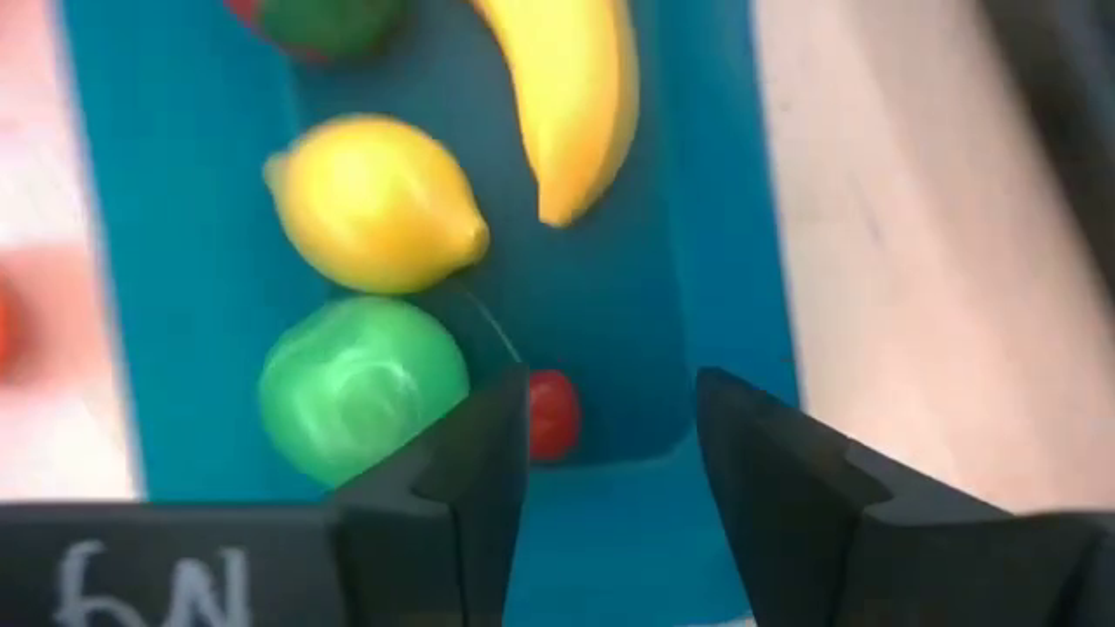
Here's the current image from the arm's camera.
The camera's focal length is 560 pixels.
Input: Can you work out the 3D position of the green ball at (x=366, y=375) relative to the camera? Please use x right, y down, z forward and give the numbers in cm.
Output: (-4.3, 1.5, 12.7)
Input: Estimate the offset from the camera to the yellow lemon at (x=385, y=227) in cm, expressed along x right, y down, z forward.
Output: (-3.9, -1.9, 12.8)
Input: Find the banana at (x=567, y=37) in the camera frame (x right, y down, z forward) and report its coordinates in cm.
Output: (0.3, -6.3, 13.0)
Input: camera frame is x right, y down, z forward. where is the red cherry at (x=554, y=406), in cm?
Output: (0.0, 2.6, 15.2)
